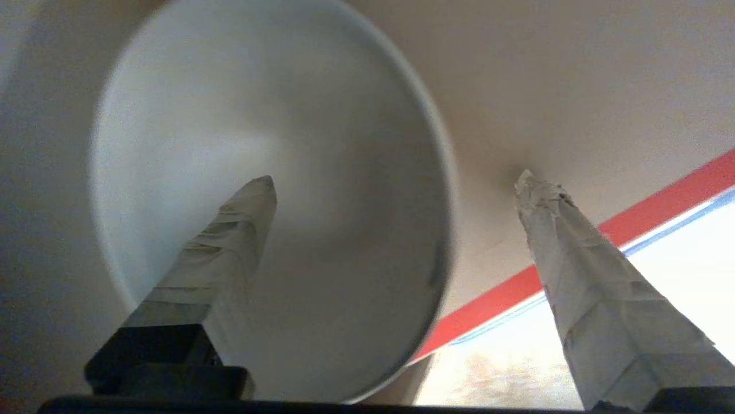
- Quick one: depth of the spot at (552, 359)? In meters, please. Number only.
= 0.597
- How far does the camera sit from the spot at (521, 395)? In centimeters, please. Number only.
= 62.8
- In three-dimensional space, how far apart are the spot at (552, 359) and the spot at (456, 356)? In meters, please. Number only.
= 0.155
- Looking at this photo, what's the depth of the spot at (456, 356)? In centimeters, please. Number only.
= 64.2
